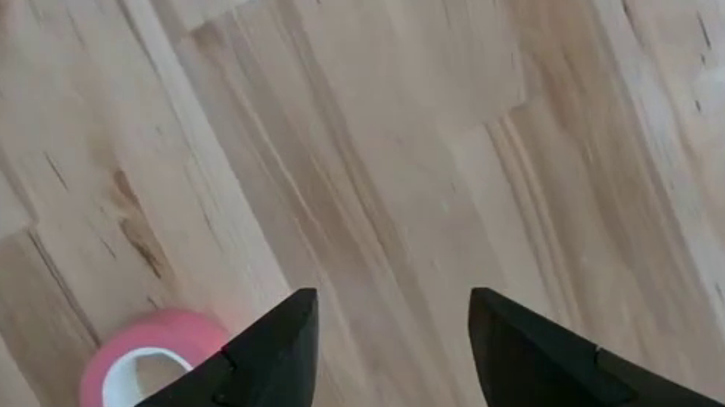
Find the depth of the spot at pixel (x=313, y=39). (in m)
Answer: Roughly 0.203 m.
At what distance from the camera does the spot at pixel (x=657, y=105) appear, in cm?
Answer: 20.2 cm or so.
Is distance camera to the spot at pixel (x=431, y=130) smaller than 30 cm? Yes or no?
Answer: yes
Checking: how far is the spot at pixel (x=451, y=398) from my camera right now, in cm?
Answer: Depth: 21.2 cm.
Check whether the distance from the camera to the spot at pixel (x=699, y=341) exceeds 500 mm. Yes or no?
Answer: no
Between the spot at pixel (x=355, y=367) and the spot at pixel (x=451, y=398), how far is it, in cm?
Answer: Close to 4.6 cm.
